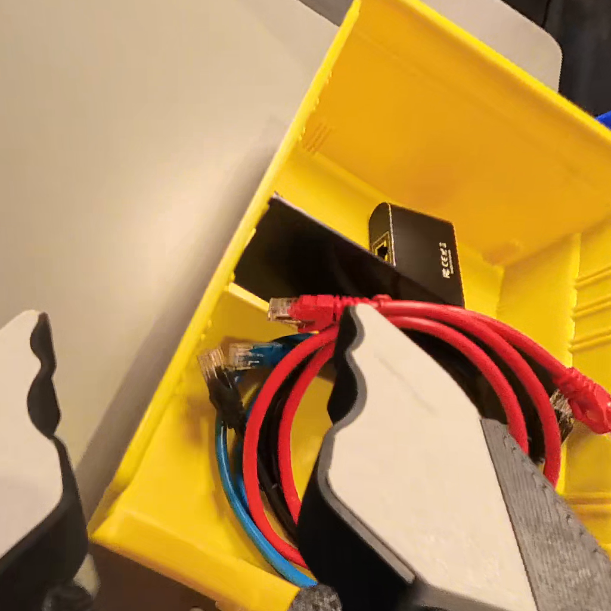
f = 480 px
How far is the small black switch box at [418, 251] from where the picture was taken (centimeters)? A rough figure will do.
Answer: 33 centimeters
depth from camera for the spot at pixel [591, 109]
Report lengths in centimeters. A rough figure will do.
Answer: 261 centimeters
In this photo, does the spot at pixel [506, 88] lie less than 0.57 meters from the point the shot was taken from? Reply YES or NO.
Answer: YES
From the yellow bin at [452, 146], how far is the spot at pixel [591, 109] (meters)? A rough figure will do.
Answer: 2.64 meters
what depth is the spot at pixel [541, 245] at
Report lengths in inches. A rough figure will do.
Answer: 15 inches
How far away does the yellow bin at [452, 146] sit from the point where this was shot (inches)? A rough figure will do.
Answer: 13 inches
